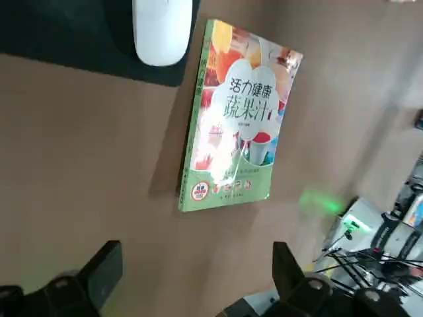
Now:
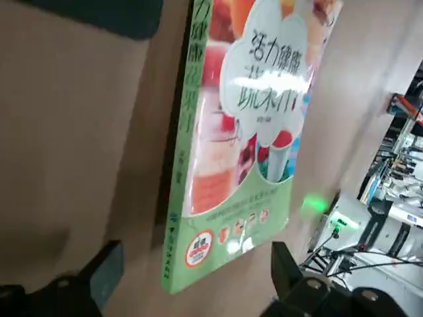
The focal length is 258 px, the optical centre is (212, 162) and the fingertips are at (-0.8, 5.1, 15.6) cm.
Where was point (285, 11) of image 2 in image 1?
[253, 66]
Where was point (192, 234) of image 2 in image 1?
[195, 180]
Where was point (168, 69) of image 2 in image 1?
[186, 98]
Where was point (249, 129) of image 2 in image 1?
[232, 129]
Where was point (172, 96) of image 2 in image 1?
[188, 110]
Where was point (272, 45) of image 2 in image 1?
[246, 84]
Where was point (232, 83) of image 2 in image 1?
[219, 104]
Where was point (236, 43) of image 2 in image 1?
[221, 85]
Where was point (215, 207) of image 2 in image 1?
[210, 169]
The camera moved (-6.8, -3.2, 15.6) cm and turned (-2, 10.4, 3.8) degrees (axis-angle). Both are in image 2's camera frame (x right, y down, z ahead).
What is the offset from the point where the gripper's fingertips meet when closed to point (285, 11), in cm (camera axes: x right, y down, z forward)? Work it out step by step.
Match in image 1: (253, 66)
Lens distortion: small
Corrected for the turn = (253, 66) rotated by (2, -10.4, -3.8) degrees = (199, 56)
Shift in x = 199 − 285 = -86 px
Pixels from centre = 199 − 212 = -13 px
Depth = (focal length × move right − pixels from centre × move ahead) / shift = (258 × (-6.8) − (-13) × 15.6) / (-86) = (-1754.4 − (-202.8)) / (-86) = -1551.6 / (-86) = 18.0 cm
Right of the camera ≈ 5.1 cm
Down from the camera ≈ -10.7 cm
From the fingertips = (right, down, depth) − fingertips = (5.1, -10.7, 18.0) − (-0.8, 5.1, 15.6) = (5.9, -15.8, 2.4) cm
Between the fingers? no
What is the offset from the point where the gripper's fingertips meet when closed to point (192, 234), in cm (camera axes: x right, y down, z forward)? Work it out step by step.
Match in image 1: (195, 180)
Lens distortion: small
Corrected for the turn = (195, 180) rotated by (2, -10.4, -3.8) degrees = (148, 174)
Shift in y = 174 − 234 = -60 px
Pixels from centre = 174 − 162 = 12 px
Depth = (focal length × move down − pixels from centre × move ahead) / shift = (258 × (-3.2) − 12 × 15.6) / (-60) = (-825.6 − 187.2) / (-60) = -1012.8 / (-60) = 16.9 cm
Right of the camera = (x − centre x) × depth / focal length = (192 − 212) × 16.9 / 258 = -1.3 cm
Down from the camera = (y − centre y) × depth / focal length = (234 − 162) × 16.9 / 258 = 4.7 cm
From the fingertips = (right, down, depth) − fingertips = (-1.3, 4.7, 16.9) − (-0.8, 5.1, 15.6) = (-0.5, -0.4, 1.3) cm
Between the fingers? maybe
